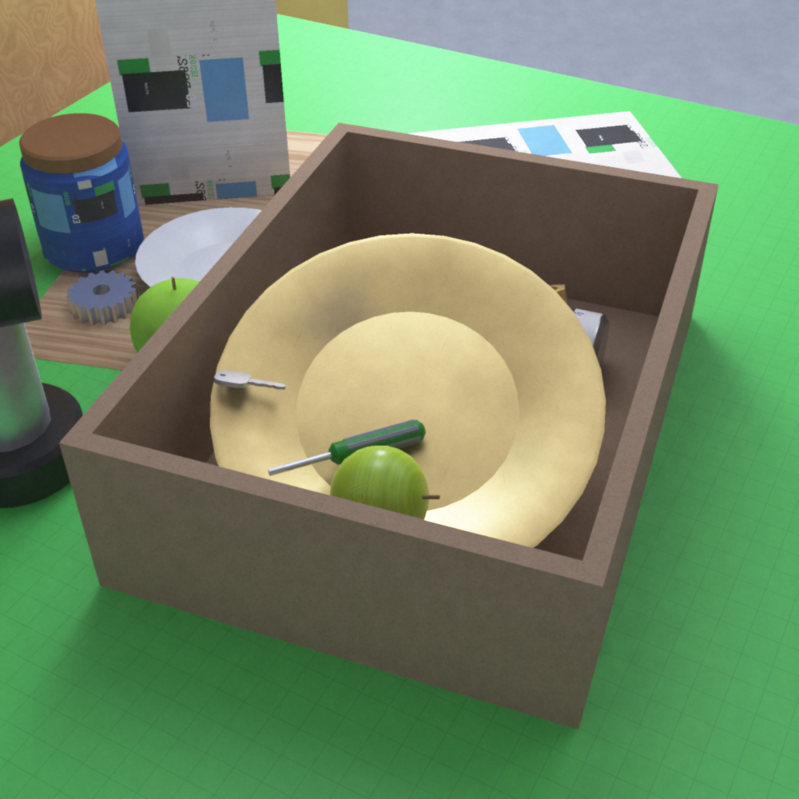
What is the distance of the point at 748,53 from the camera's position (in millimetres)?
3220

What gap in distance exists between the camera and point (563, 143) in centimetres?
110.9

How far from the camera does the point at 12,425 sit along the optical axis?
71.4 centimetres

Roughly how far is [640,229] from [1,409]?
1.560ft

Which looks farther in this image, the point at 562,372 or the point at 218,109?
the point at 218,109

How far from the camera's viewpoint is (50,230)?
91.4 cm

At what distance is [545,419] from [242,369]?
194mm

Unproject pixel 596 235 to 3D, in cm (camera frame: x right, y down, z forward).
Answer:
(15.2, -12.7, 85.7)

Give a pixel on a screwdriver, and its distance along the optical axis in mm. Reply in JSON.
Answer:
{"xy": [361, 441], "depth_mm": 670}

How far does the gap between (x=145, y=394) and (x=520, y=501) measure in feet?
0.762

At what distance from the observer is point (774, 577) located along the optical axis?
0.684 m

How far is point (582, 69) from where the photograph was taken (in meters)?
3.147

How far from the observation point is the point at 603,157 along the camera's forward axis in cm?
108.6

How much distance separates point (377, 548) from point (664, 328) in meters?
0.238

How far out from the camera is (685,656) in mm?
640

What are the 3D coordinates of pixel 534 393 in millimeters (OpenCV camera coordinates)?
(86, -4, 700)

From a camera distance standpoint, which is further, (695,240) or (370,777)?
(695,240)

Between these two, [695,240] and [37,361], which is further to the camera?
[37,361]

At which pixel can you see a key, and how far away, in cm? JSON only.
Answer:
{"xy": [243, 380], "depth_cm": 68.9}
